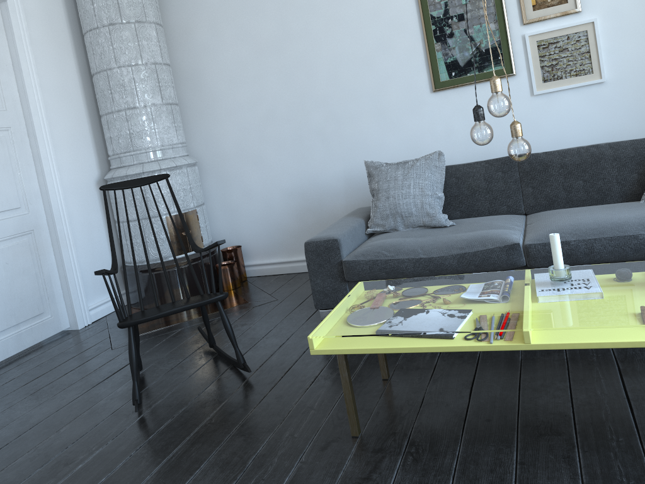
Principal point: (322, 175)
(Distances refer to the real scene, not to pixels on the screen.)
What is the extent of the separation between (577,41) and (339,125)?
1.71 meters

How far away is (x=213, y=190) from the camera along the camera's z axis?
468cm

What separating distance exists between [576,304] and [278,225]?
7773mm

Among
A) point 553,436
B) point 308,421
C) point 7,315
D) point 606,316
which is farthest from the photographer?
point 606,316

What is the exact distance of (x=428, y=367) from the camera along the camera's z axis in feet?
7.77

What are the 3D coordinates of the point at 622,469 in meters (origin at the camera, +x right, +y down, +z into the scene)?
(0.83, 0.82, 1.54)

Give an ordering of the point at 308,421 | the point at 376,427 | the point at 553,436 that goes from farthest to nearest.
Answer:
1. the point at 308,421
2. the point at 376,427
3. the point at 553,436

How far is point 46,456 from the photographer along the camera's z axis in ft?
7.25

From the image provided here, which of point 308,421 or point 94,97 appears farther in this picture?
point 94,97

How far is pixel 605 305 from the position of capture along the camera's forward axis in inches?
391

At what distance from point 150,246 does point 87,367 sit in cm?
115

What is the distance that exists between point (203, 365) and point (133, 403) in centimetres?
48

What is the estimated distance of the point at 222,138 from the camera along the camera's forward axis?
4580 millimetres

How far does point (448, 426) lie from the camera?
75.0 inches

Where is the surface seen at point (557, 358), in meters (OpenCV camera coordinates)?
(0.95, 0.74, 2.25)

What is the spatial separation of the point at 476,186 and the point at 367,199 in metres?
0.96

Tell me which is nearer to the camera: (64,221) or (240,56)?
(64,221)

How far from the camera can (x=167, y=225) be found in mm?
4177

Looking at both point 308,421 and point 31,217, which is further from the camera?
point 31,217

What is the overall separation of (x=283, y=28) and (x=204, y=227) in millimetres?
1681

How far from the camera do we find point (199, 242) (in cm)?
434

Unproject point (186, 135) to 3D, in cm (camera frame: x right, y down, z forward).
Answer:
(-115, -34, 470)

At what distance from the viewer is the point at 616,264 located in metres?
10.7
